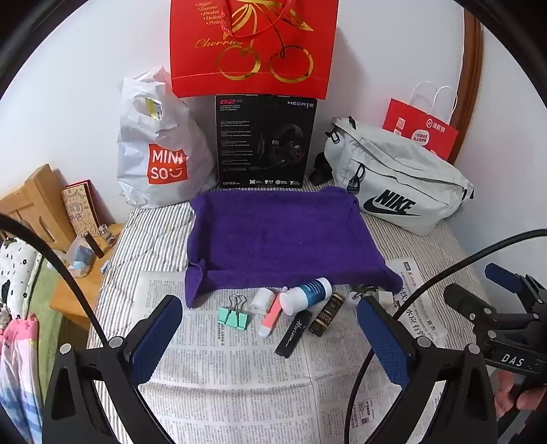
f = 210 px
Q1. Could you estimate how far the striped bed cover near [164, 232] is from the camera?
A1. 399 mm

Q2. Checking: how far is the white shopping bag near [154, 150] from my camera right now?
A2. 342 mm

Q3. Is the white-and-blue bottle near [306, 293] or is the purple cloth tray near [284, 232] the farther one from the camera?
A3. the purple cloth tray

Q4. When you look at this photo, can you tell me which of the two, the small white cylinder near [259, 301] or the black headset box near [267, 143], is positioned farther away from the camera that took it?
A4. the black headset box

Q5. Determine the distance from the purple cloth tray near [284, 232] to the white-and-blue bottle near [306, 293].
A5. 155 mm

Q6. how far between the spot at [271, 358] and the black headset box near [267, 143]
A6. 409 mm

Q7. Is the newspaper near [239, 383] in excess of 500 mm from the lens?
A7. no

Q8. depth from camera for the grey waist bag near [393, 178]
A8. 395 mm

